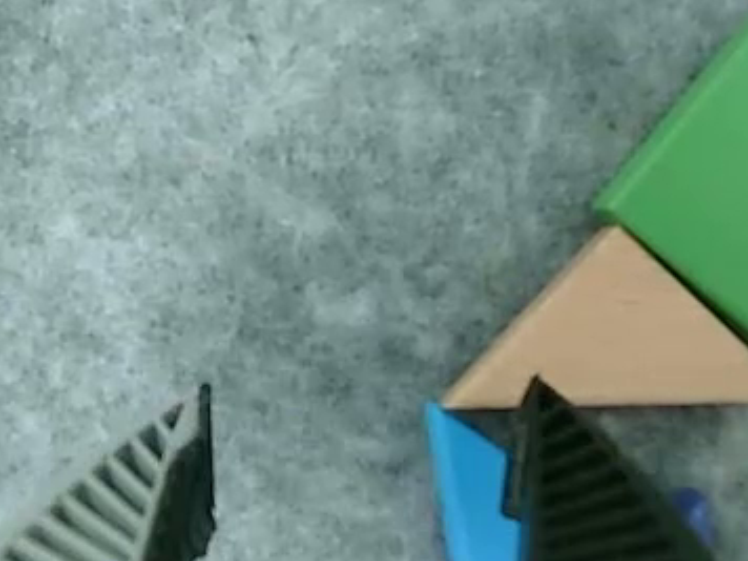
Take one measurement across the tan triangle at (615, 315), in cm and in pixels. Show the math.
Actual span ≈ 2.4 cm
Edges: (613, 225), (617, 406)
Span in pixels = √((617 − 613)² + (406 − 225)²) = 181 px
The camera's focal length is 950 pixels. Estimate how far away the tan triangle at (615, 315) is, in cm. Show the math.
Depth = focal length × actual span / span in pixels = 950 × 2.4 / 181 = 12.6 cm
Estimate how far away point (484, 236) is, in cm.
13.7
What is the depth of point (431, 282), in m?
0.137
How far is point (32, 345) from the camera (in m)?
0.138
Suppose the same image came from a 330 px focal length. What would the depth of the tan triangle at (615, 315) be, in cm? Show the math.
Depth = focal length × actual span / span in pixels = 330 × 2.4 / 181 = 4.4 cm
